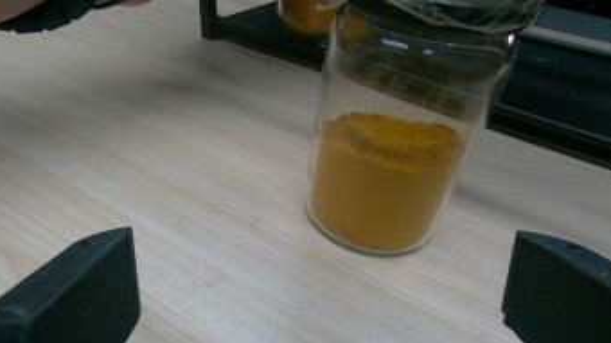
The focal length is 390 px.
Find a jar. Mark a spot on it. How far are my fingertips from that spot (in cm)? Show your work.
Where the fingertips would meet: at (316, 238), depth ~ 11.2 cm
Jar: at (414, 72), depth ~ 11.1 cm
Forward = object depth - fingertip depth = 11.1 - 11.2 = -0.1 cm
Right of the fingertips ~ 2.8 cm
Down from the fingertips ~ -4.7 cm
Straight-line distance = sqrt(forward**2 + right**2 + down**2) = sqrt((-0.1)**2 + 2.8**2 + (-4.7)**2) = 5.5 cm
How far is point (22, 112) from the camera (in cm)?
21.4
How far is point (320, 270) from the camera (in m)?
0.149
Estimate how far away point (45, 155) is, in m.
0.187
